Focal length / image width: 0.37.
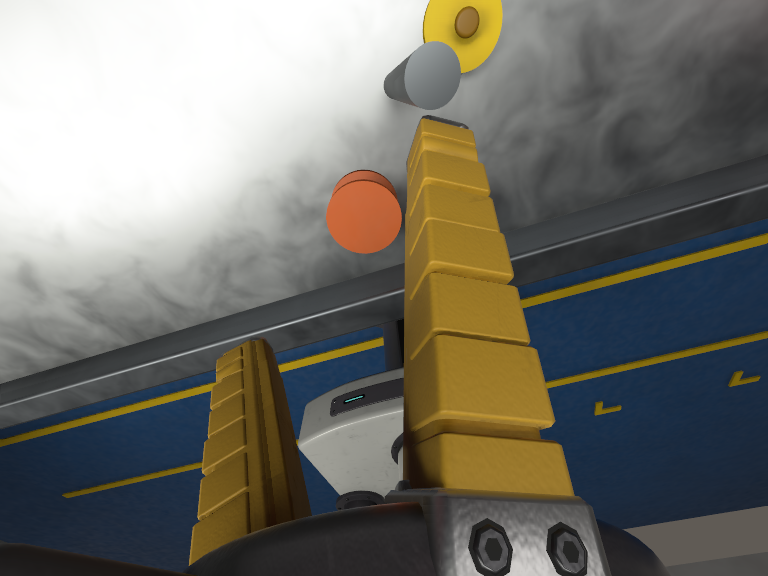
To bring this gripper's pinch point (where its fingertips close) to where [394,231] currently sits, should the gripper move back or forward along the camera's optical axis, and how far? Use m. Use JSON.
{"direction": "forward", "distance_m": 0.142}

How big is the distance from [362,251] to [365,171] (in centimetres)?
7.6

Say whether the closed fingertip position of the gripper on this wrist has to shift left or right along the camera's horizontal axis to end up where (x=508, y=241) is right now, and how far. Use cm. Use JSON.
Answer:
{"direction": "right", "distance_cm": 12.8}

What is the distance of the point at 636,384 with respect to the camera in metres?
1.85

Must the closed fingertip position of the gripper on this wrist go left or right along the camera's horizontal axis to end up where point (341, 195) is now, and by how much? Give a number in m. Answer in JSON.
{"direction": "left", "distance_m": 0.038}

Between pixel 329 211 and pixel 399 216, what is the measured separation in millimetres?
63

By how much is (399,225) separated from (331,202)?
64 millimetres

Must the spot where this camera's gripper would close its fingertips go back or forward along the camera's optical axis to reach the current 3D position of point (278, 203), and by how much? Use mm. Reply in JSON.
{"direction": "forward", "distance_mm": 168}

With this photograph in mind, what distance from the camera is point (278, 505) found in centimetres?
7.6

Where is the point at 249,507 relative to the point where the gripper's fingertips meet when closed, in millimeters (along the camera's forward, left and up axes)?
(-64, 35, -46)

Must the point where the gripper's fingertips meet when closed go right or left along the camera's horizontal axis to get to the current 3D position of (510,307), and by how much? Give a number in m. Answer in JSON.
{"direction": "right", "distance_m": 0.020}

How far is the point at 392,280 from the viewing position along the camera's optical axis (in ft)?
1.06

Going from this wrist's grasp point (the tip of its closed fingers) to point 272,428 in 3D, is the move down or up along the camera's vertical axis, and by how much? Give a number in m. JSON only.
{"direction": "down", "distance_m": 0.035}

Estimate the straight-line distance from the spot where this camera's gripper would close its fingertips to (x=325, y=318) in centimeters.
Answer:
19.3

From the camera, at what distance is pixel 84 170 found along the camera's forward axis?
0.28 m

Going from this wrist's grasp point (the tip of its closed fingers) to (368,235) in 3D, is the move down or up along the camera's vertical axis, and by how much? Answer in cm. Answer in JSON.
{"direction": "up", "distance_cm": 5.9}

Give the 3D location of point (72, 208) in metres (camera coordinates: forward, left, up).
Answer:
(0.303, 0.311, 0.079)

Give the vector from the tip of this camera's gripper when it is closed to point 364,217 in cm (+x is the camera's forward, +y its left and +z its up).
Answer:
(13.3, 1.9, 7.3)

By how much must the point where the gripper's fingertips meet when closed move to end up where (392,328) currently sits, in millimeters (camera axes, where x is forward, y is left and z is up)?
(859, -26, -124)

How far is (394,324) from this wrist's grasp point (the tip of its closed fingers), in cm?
88.0
